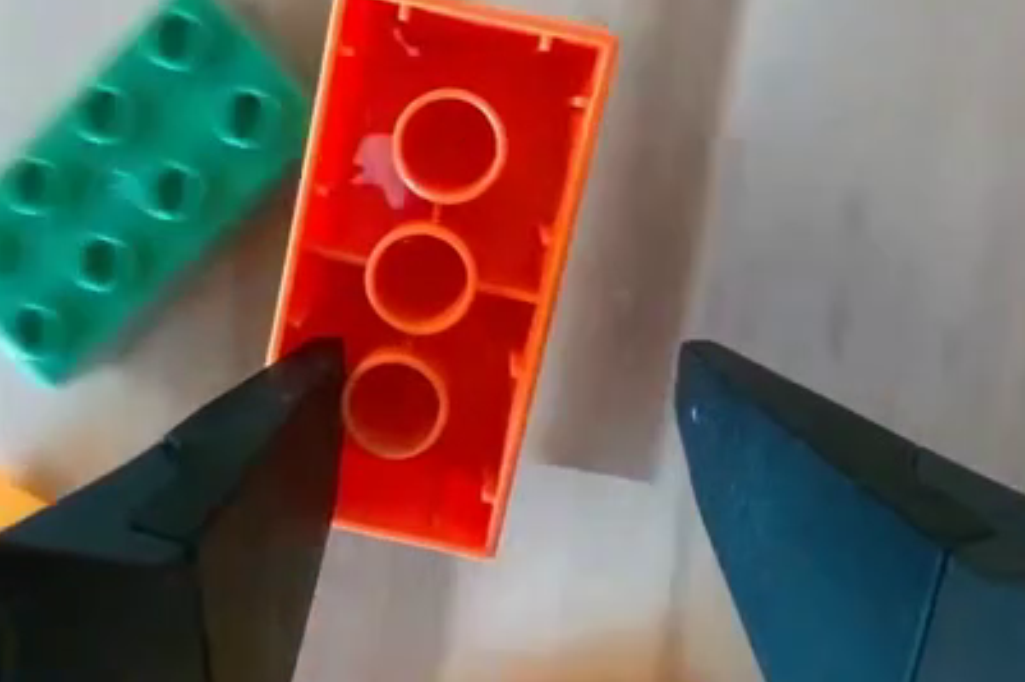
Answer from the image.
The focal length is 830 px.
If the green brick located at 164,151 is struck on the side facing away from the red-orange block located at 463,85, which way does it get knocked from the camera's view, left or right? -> right
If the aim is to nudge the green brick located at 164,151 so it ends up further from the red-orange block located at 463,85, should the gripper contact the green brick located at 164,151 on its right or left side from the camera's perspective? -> right
